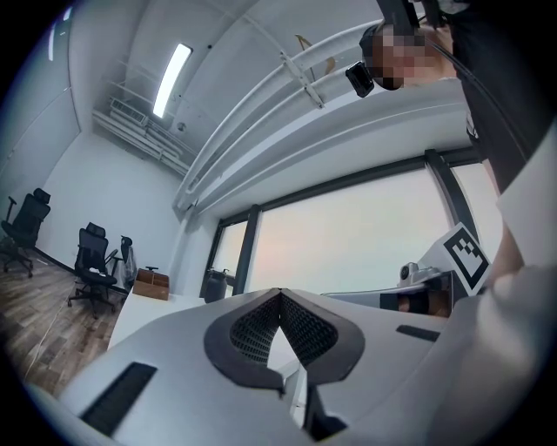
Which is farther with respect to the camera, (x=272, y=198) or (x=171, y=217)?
(x=171, y=217)

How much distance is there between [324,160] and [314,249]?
2.149 feet

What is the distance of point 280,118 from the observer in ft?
2.561

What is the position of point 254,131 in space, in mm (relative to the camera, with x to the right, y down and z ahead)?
(-194, -720, 909)

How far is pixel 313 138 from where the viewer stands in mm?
923

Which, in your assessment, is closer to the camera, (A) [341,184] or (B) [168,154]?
(A) [341,184]

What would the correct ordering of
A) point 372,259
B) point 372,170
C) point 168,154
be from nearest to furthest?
1. point 372,259
2. point 372,170
3. point 168,154

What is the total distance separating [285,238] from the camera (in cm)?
119.6

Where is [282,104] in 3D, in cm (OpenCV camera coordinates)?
(2.2, -79.3, 70.8)

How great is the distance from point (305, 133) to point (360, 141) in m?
0.432

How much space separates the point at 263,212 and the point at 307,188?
642 millimetres

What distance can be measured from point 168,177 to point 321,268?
3500mm

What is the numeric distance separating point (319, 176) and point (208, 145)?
3.478 feet

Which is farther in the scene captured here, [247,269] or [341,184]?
[247,269]

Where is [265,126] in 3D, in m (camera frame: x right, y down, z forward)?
(-0.106, -0.726, 0.859)

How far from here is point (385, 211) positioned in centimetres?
71.8

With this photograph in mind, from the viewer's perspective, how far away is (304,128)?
86.5cm

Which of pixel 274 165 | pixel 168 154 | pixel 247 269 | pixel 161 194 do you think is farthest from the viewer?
pixel 161 194

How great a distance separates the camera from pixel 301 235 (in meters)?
1.096

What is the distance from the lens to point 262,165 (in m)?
1.279

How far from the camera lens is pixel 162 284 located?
22.43 inches

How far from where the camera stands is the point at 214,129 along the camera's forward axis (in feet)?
6.738

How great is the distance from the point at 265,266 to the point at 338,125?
1.335m
